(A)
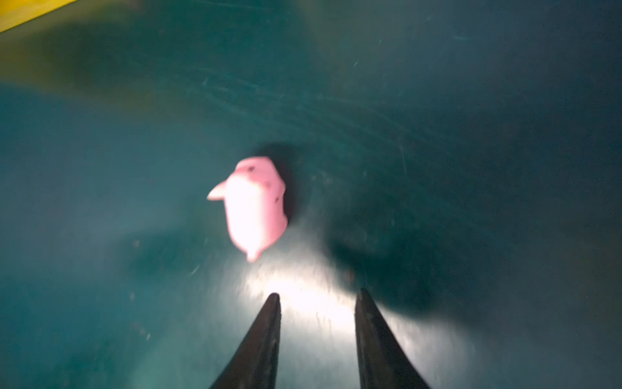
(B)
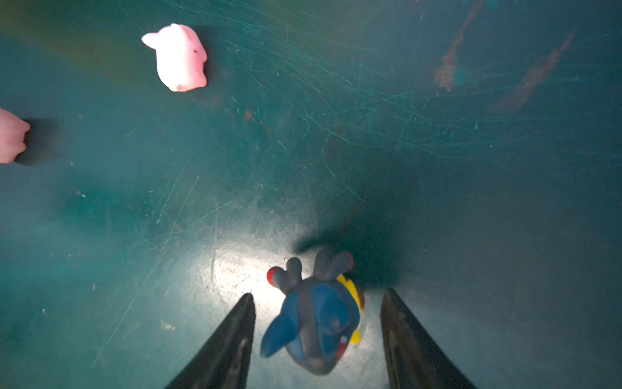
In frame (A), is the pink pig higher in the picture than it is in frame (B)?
no
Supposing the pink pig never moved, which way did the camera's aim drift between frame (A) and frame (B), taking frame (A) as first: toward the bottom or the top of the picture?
the bottom
